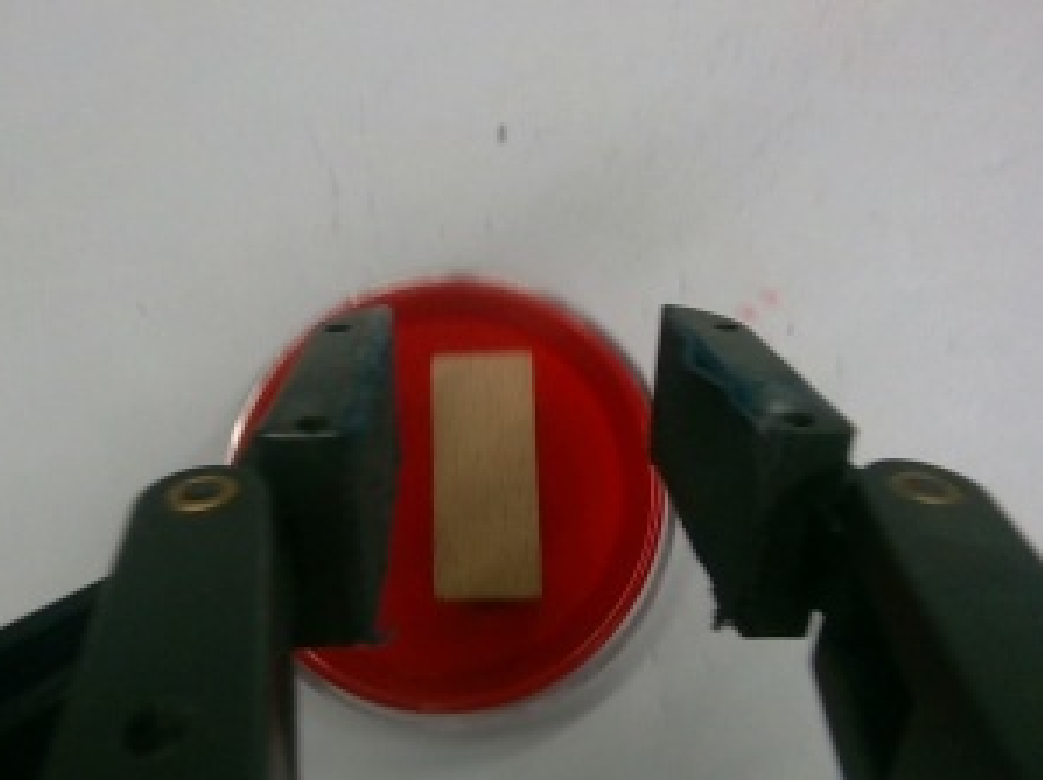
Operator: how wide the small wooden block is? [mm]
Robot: 16 millimeters.
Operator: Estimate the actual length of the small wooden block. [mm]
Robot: 39 millimeters.
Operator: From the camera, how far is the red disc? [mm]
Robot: 125 millimeters.
